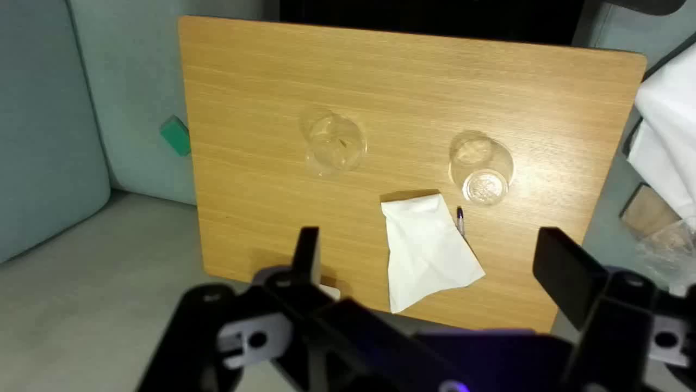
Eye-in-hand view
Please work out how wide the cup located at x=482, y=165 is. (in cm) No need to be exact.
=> 9cm
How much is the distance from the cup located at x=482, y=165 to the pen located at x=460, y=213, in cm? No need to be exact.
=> 8cm
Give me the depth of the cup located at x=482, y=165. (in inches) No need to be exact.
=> 23in
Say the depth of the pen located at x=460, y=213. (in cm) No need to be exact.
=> 62cm
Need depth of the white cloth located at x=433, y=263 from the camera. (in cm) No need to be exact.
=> 67cm
